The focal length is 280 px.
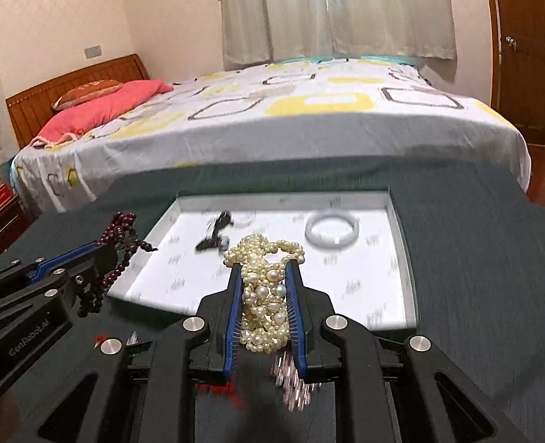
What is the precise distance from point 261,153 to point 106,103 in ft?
3.721

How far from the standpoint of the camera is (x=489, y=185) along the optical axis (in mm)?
380

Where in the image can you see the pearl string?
[265,302]

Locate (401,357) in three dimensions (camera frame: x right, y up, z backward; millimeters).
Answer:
(38, -41, -68)

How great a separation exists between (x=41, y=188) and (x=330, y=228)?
1.227m

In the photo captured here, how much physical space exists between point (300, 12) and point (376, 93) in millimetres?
1259

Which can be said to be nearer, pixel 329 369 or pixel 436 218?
pixel 329 369

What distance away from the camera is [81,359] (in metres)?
0.223

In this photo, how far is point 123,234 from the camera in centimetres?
16.0

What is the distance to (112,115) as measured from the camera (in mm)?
1150

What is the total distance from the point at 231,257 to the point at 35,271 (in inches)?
5.01

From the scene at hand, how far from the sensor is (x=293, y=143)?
0.559m

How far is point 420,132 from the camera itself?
47.6cm

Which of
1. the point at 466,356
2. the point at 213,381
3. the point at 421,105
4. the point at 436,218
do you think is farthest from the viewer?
the point at 421,105

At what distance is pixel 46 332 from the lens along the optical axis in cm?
7.4

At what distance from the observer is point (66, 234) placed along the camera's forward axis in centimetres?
43.7

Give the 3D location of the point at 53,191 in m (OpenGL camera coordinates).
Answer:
(-0.918, 0.108, -0.877)

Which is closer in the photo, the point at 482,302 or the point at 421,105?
the point at 482,302
